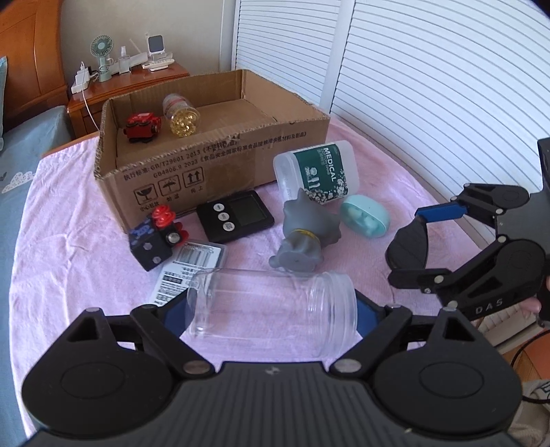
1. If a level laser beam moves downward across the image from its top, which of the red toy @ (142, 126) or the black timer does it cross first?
the red toy
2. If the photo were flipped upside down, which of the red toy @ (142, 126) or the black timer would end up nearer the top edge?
the black timer
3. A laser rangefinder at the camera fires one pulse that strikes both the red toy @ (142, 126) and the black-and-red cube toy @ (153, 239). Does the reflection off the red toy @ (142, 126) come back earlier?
no
